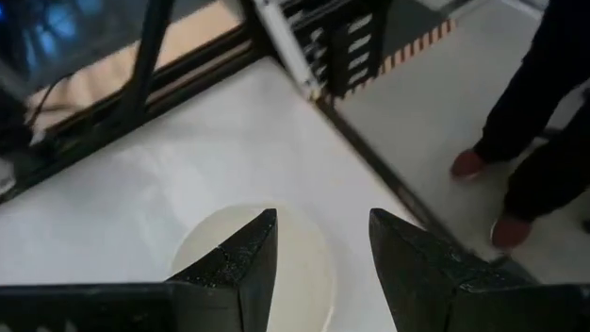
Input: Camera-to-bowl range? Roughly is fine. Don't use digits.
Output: three hundred twenty-eight millimetres
